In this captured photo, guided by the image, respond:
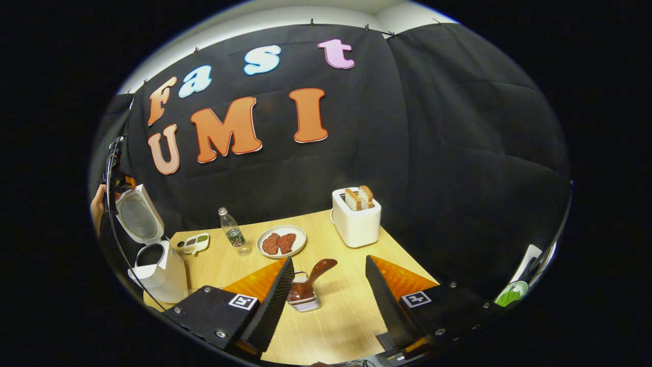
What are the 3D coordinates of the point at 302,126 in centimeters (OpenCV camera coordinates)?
(-11.4, -32.4, 71.1)

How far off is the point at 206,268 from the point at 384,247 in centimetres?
69.0

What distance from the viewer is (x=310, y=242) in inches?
23.13

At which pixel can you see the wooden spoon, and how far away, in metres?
(318, 272), 0.264 metres

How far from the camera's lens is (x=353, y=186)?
0.905 meters

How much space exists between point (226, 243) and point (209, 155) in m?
0.488

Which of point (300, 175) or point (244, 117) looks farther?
point (300, 175)

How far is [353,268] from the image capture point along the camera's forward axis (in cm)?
43.8

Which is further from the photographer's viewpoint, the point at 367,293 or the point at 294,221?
the point at 294,221

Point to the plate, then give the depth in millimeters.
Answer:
(281, 241), 582 millimeters

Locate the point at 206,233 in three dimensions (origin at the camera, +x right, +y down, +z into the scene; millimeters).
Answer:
(-638, 277, 651)

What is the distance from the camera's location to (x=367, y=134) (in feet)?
2.627

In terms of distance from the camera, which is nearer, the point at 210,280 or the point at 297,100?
the point at 210,280

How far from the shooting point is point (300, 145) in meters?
0.745

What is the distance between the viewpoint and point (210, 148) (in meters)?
0.626

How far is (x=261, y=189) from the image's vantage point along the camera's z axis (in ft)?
2.569

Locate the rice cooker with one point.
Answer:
[153,269]

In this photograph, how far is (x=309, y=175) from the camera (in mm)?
816

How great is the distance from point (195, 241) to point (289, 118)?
2.765 feet

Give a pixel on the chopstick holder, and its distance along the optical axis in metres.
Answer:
(304,300), 0.274 metres

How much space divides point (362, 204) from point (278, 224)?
1.412ft
